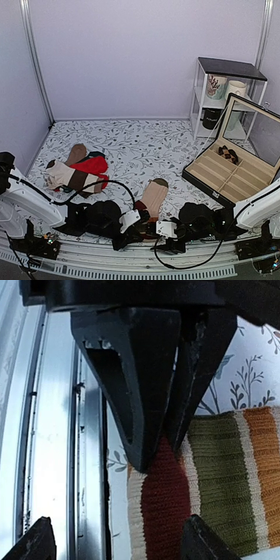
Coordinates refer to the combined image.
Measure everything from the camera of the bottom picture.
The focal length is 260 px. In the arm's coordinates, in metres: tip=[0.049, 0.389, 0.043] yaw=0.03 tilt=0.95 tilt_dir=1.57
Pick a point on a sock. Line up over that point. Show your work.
Sock: pixel (235, 474)
Spot straight below the gripper: (115, 527)
Error right in the image ≈ 0.064 m
Error up in the image ≈ 0.022 m
Image right, in the arm's axes = (cos(yaw), sin(yaw)) = (cos(0.03), sin(0.03)) = (1.000, 0.030)
Image up, in the arm's axes = (-sin(yaw), cos(yaw)) = (-0.030, 1.000)
Move = error right · image right + error up · image up = 0.064 · (1.000, 0.030) + 0.022 · (-0.030, 1.000) = (0.063, 0.024) m
Target = tip + move = (0.049, 0.389) + (0.063, 0.024) = (0.112, 0.413) m
Length of the move = √(0.063² + 0.024²) = 0.067 m
Lined up before moving (within 0.02 m)? 0.067 ≥ 0.02, so no
